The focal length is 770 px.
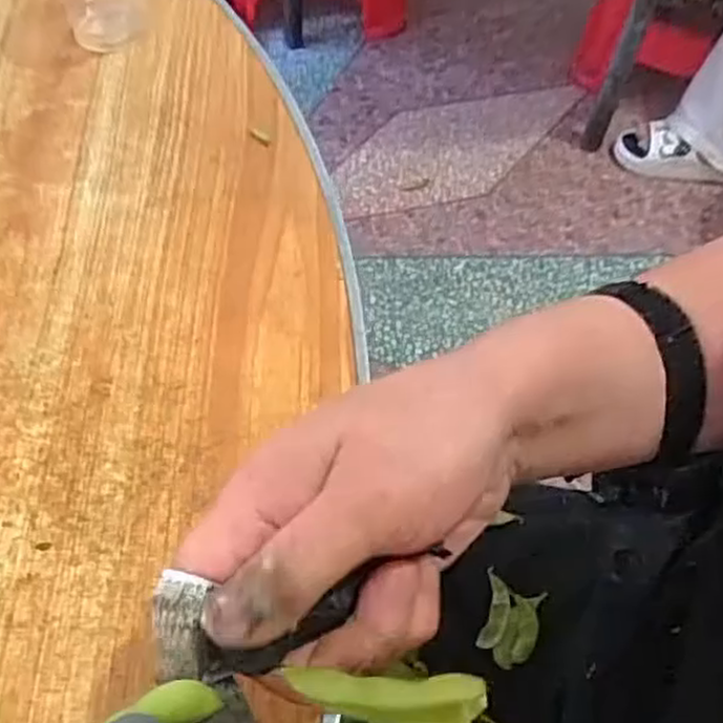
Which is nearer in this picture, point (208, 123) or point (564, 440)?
point (564, 440)

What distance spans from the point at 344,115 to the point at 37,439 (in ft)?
4.452

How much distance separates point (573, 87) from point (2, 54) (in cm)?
140.1

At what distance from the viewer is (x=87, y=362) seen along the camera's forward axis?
0.333 metres

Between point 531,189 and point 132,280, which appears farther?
point 531,189

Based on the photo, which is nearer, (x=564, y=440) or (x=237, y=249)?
(x=564, y=440)

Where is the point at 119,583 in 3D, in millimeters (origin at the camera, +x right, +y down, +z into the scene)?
(-93, 85, 274)

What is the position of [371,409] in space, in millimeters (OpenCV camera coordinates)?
(2, 15, 219)

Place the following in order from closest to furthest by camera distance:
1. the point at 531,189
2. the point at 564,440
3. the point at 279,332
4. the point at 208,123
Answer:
the point at 564,440
the point at 279,332
the point at 208,123
the point at 531,189

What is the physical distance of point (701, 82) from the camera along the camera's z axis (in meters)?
1.449

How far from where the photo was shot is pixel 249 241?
0.385 metres

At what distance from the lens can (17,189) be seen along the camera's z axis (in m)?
0.395

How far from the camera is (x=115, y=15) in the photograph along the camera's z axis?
0.483m

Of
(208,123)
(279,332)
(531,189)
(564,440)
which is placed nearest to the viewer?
(564,440)

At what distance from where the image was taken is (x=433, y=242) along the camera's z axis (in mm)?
1411

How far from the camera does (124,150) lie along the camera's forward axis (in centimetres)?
41.9

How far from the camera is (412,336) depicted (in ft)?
4.198

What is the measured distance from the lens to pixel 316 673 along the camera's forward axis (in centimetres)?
19.5

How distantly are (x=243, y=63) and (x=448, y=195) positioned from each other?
3.421 feet

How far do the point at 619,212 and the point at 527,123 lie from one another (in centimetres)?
26.6

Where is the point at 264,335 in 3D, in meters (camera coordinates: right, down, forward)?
(-0.045, -0.009, 0.350)

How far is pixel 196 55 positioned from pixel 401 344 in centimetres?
82.0

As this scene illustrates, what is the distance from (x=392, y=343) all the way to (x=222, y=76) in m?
0.824
